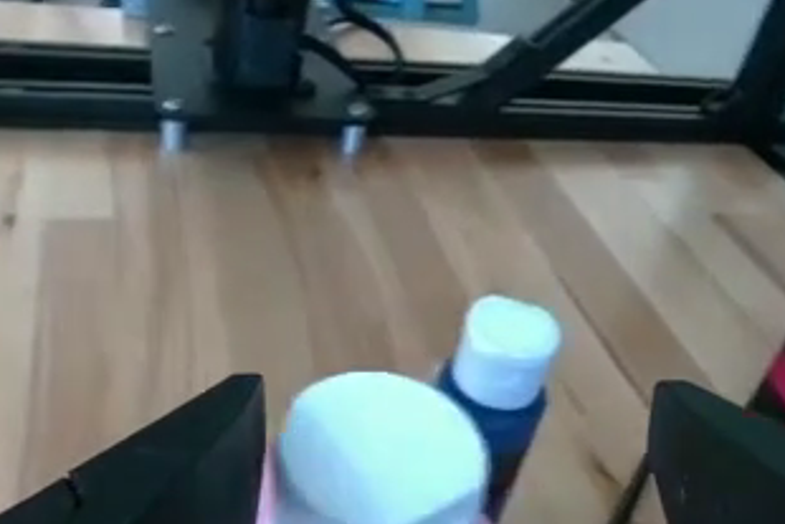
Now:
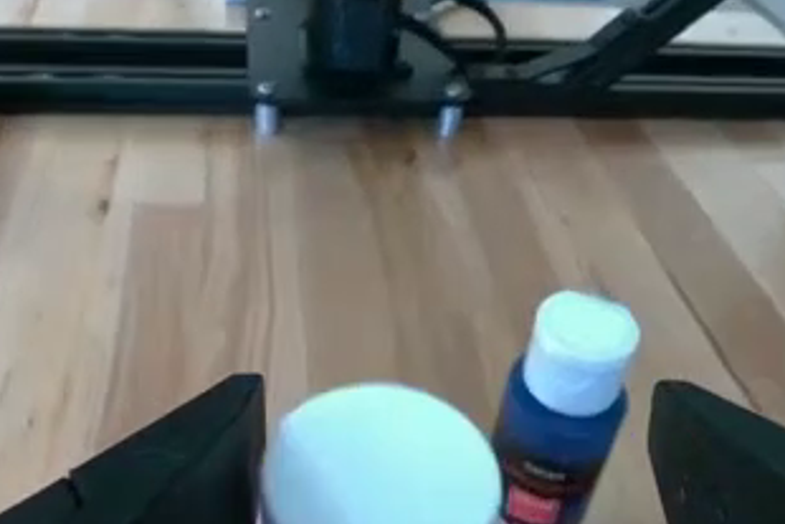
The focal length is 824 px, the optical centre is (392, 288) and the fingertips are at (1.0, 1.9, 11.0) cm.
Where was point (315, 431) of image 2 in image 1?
[328, 411]
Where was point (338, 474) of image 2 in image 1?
[352, 448]
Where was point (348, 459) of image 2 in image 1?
[358, 435]
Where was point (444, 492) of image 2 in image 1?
[441, 462]
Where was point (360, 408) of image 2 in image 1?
[363, 392]
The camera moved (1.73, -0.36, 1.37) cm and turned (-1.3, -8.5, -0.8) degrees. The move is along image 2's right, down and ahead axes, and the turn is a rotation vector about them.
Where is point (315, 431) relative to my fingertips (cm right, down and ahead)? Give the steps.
Match in image 1: (328, 411)
Lens distortion: small
With the camera's turn undone = (328, 411) rotated by (1.3, 8.5, 0.8) degrees = (449, 392)
Parallax in x = 449 - 315 = 134 px
Pixels from centre = 449 - 392 = 57 px
Depth = (focal length * move right - pixels from centre * move ahead) / parallax = (824 * 1.73 - 57 * 1.37) / 134 = (1425.52 - 78.09) / 134 = 1347.43 / 134 = 10.1 cm
Right of the camera = (x - centre x) * depth / focal length = (315 - 392) * 10.1 / 824 = -0.9 cm
Down from the camera = (y - centre y) * depth / focal length = (431 - 288) * 10.1 / 824 = 1.8 cm
From the fingertips = (right, down, depth) - fingertips = (-0.9, 1.8, 10.1) - (1.0, 1.9, 11.0) = (-1.9, -0.1, -0.9) cm
If I closed now, would that point be between the fingertips? yes
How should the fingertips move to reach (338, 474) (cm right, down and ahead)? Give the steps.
Match in image 1: (352, 448)
Lens distortion: small
With the camera's turn undone = (352, 448) rotated by (1.3, 8.5, 0.8) degrees = (472, 429)
Parallax in x = 472 - 338 = 134 px
Pixels from centre = 472 - 392 = 80 px
Depth = (focal length * move right - pixels from centre * move ahead) / parallax = (824 * 1.73 - 80 * 1.37) / 134 = (1425.52 - 109.6) / 134 = 1315.92 / 134 = 9.8 cm
Right of the camera = (x - centre x) * depth / focal length = (338 - 392) * 9.8 / 824 = -0.6 cm
Down from the camera = (y - centre y) * depth / focal length = (474 - 288) * 9.8 / 824 = 2.2 cm
From the fingertips = (right, down, depth) - fingertips = (-0.6, 2.2, 9.8) - (1.0, 1.9, 11.0) = (-1.6, 0.3, -1.2) cm
If I closed now, would that point be between the fingertips? yes
